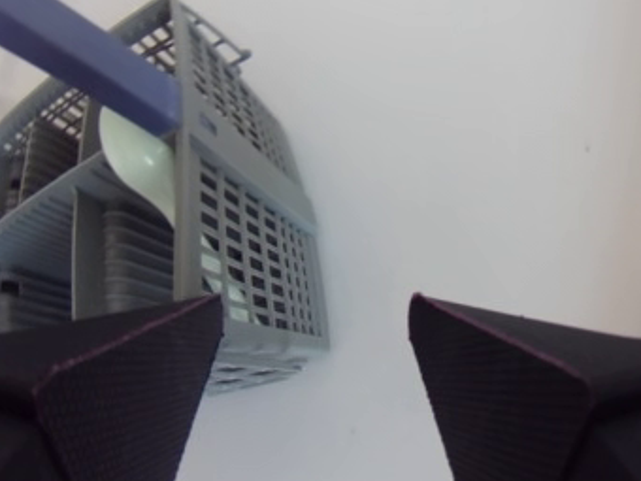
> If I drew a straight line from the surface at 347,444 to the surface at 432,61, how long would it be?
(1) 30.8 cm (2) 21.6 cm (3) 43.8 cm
(2)
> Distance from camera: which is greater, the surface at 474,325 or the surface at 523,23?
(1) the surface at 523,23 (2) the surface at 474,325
(1)
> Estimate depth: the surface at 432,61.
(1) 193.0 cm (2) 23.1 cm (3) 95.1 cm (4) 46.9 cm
(2)
